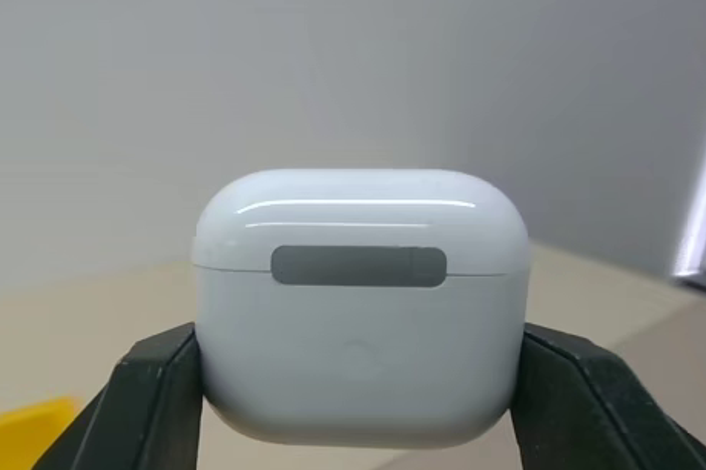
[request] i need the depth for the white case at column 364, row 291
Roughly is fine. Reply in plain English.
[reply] Looks like 8 cm.
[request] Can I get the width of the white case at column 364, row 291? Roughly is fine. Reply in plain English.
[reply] Somewhere near 5 cm.
